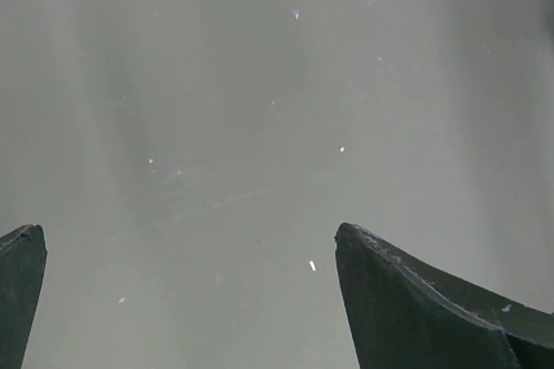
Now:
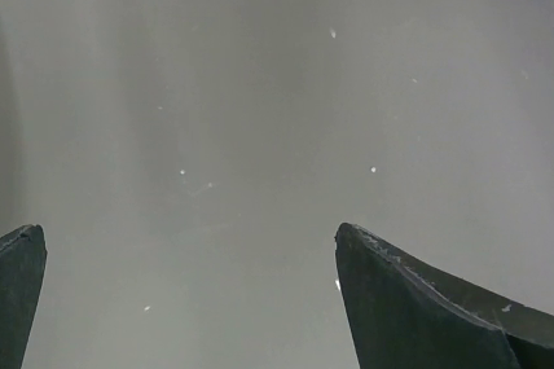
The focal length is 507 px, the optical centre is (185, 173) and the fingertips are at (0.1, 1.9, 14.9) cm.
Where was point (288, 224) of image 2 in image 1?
[259, 210]
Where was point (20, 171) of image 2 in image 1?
out of view
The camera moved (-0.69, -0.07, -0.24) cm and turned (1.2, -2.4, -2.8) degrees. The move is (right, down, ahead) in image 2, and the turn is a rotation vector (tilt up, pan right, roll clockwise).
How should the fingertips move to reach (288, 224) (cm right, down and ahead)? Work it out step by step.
Match in image 1: (259, 210)
Lens distortion: small, but there's too little parallax to triangulate reliably
Depth by eye ~ 35.9 cm
Right of the camera = (x - centre x) * depth / focal length = (288 - 185) * 35.9 / 507 = 7.3 cm
Down from the camera = (y - centre y) * depth / focal length = (224 - 173) * 35.9 / 507 = 3.6 cm
From the fingertips = (right, down, depth) - fingertips = (7.3, 3.6, 35.9) - (0.1, 1.9, 14.9) = (7.2, 1.7, 21.0) cm
Between the fingers? no
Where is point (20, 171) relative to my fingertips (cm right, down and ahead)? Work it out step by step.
Match in image 1: out of view, so can't triangulate
Depth by eye ~ 31.5 cm
Right of the camera = (x - centre x) * depth / focal length = (20 - 185) * 31.5 / 507 = -10.3 cm
Down from the camera = (y - centre y) * depth / focal length = (171 - 173) * 31.5 / 507 = -0.1 cm
From the fingertips = (right, down, depth) - fingertips = (-10.3, -0.1, 31.5) - (0.1, 1.9, 14.9) = (-10.4, -2.0, 16.6) cm
Between the fingers? no
